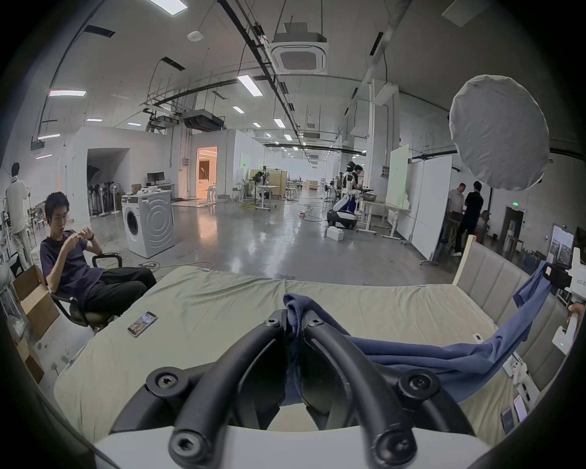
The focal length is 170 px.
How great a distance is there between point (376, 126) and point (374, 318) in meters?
6.161

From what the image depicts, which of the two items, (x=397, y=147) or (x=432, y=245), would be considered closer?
(x=432, y=245)

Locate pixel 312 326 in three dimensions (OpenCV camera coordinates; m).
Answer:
(0.010, 0.047, 0.082)

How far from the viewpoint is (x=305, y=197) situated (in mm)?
6715

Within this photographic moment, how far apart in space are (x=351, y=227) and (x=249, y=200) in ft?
12.928

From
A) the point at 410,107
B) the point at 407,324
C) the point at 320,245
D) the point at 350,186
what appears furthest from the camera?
the point at 410,107

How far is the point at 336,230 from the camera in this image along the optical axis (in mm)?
3162

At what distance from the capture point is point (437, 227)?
7.079 ft

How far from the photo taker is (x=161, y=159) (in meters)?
5.318

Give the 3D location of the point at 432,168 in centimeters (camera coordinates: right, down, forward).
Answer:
(248.5, -119.4, 231.8)

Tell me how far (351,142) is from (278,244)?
5901 millimetres

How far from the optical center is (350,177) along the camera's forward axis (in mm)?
3615

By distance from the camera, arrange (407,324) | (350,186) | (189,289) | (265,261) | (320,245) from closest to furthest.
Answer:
(407,324)
(189,289)
(265,261)
(320,245)
(350,186)

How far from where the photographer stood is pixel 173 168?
18.340 feet

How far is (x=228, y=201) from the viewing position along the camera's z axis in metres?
6.198

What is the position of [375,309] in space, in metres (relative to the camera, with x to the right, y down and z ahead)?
(0.405, 0.365, 0.743)

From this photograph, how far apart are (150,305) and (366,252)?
2.787m

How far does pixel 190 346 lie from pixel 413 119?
26.547ft

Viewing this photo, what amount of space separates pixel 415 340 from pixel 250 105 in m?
8.028

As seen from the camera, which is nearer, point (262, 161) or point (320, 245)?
point (320, 245)

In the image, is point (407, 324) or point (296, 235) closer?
point (407, 324)

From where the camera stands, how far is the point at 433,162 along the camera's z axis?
224.7cm

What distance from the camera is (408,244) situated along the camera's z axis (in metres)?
3.231
